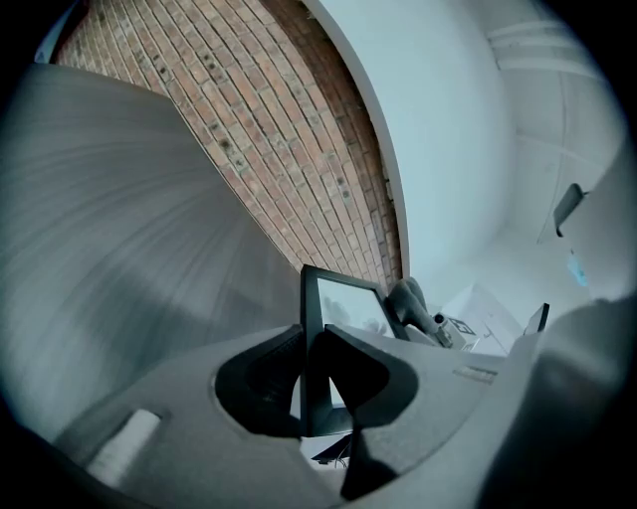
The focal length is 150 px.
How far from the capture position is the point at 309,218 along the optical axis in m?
0.750

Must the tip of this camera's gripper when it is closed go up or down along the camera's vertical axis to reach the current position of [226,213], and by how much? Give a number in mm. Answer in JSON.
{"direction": "up", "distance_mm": 191}

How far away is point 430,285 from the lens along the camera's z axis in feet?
3.880

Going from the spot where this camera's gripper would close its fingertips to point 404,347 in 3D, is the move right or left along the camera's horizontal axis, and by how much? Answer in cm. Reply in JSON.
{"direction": "right", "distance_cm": 3.9}

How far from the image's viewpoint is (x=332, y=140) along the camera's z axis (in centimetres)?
57.0

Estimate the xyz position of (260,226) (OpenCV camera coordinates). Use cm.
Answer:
(-28.0, -13.2, 71.0)

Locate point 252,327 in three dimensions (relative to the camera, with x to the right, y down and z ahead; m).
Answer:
(-0.160, 0.186, 0.334)

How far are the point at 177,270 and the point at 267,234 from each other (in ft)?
1.785

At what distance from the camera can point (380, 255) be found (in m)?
1.022

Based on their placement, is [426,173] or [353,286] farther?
[426,173]

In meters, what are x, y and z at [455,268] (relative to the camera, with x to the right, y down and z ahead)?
(1.339, 0.156, 1.155)

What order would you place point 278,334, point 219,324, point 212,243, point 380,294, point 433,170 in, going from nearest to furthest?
point 278,334 → point 380,294 → point 219,324 → point 212,243 → point 433,170

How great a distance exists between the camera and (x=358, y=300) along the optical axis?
16.0 centimetres

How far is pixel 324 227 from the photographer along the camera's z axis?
2.626 feet

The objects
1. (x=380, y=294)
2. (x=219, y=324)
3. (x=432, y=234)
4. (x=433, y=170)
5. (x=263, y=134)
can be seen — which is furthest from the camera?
(x=432, y=234)

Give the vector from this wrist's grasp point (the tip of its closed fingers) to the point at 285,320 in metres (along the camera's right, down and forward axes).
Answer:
(-0.120, 0.185, 0.386)

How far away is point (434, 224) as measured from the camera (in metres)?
0.785

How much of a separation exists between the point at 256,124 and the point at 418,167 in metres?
0.732

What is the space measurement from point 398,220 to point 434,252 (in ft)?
1.455

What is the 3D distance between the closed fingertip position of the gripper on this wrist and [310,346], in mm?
24

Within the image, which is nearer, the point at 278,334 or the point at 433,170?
the point at 278,334

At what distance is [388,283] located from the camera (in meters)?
1.236

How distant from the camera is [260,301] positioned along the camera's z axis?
422 mm

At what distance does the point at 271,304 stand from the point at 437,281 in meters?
1.451

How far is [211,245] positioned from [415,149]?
2.785 ft

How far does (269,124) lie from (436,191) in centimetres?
87.8

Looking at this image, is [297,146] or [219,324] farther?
[297,146]
